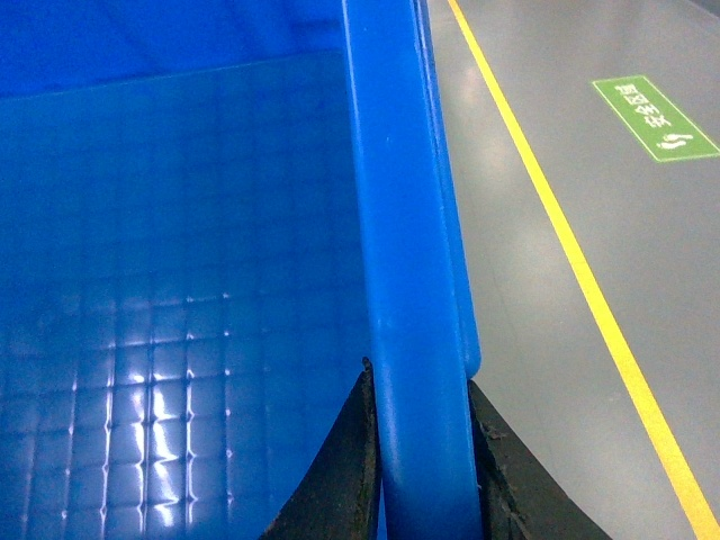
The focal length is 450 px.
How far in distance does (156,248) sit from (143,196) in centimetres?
3.4

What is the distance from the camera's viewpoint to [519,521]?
0.064m

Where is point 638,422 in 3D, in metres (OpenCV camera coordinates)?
(0.692, 0.369, 1.154)

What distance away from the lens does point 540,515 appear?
63 mm

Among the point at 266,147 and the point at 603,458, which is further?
the point at 603,458

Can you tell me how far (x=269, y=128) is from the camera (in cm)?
27.0

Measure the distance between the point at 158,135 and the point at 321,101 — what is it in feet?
0.334

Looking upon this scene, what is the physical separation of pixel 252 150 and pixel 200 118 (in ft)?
0.130

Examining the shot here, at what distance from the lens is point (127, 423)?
0.787 ft

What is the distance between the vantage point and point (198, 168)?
0.268 meters

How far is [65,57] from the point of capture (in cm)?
26.0

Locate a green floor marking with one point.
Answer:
(655, 116)

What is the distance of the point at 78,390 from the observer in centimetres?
24.7

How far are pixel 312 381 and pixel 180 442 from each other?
0.076 metres

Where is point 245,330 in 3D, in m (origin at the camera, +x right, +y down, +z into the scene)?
(-0.067, 0.028, 0.246)

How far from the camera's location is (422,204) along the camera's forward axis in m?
0.084

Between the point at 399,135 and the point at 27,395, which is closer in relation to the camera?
the point at 399,135

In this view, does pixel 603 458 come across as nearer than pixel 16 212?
No
